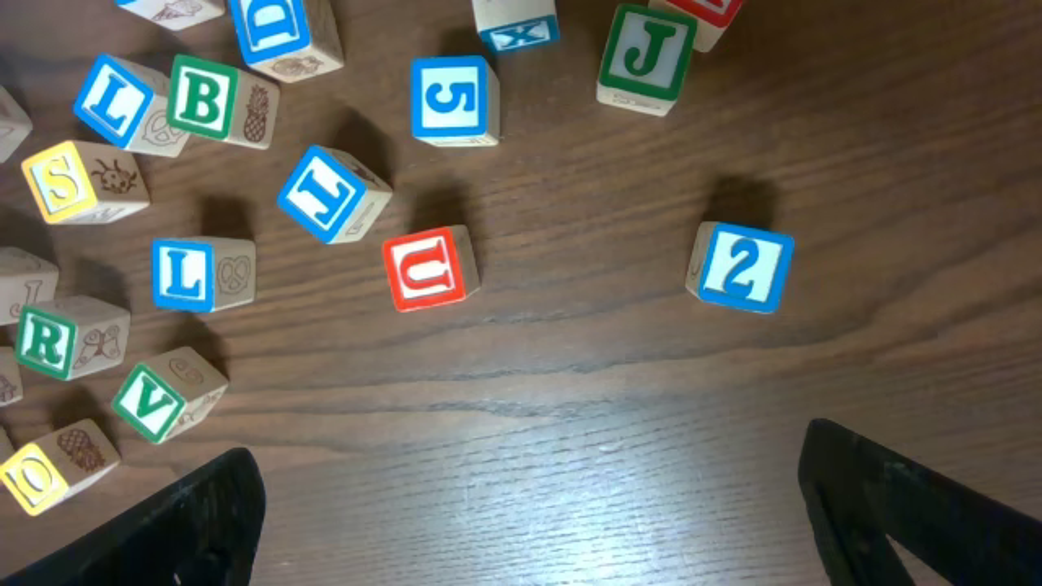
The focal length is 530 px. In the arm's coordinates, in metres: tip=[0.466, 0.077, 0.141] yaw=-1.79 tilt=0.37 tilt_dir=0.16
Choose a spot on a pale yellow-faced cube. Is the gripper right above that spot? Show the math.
Pale yellow-faced cube: pixel (85, 178)
Where the gripper would land: (563, 341)
Gap right in the image ~ -0.209 m
Gap up in the image ~ 0.072 m
Image right, in the arm's axes = (cos(yaw), sin(yaw)) = (cos(-1.79), sin(-1.79)) = (-0.217, -0.976)
Image up, in the arm's axes = (-sin(yaw), cos(yaw)) = (0.976, -0.217)
Move = gap right * image right + gap up * image up = -0.209 * (-0.217, -0.976) + 0.072 * (0.976, -0.217) = (0.116, 0.188) m
Target = tip + move = (0.466, 0.077) + (0.116, 0.188) = (0.582, 0.265) m
Length of the move = sqrt(0.116**2 + 0.188**2) = 0.221 m
Lined up (within 0.02 m)? 0.221 >= 0.02, so no
